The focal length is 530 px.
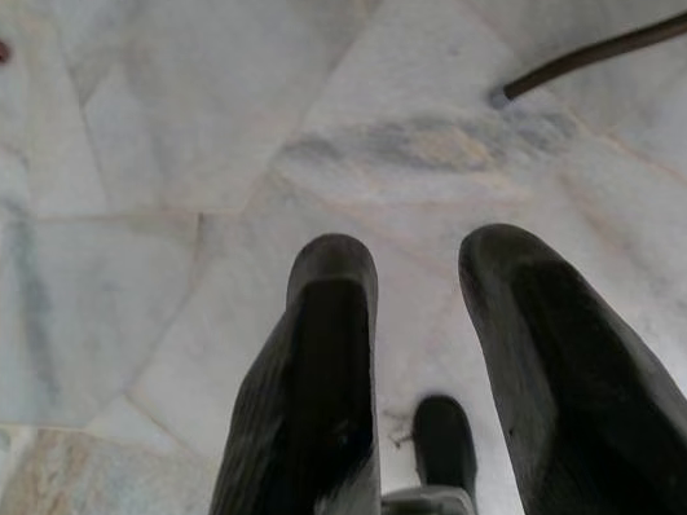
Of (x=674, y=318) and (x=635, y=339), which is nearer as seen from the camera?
(x=635, y=339)

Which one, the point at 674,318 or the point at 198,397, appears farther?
the point at 198,397

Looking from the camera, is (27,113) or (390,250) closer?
(390,250)

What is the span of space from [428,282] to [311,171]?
0.227 metres

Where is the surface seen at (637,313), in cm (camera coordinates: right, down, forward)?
(34.6, 6.6, 59.9)

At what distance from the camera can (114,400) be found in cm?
76.3

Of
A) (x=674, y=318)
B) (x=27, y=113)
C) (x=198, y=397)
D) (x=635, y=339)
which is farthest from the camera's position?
(x=27, y=113)

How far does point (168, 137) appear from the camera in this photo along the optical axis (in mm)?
822

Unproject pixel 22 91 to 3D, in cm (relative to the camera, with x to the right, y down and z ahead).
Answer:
(-53.3, -27.6, 89.9)

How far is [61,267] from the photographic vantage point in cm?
83.1

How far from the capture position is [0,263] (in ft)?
2.830

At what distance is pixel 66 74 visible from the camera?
0.883m

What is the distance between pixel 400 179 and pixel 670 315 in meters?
0.366

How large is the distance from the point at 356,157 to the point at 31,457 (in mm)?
646

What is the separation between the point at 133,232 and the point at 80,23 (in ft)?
1.238

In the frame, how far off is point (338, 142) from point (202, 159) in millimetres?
213

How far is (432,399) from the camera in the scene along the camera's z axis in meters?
0.644

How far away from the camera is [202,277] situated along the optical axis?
2.479ft

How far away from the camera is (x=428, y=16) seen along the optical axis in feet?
2.378

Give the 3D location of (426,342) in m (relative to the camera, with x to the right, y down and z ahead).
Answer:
(0.105, 0.108, 0.658)

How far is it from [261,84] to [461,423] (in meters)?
0.555

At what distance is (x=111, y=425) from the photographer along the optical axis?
759 mm

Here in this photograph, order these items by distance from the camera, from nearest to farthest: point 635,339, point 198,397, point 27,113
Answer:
point 635,339 < point 198,397 < point 27,113
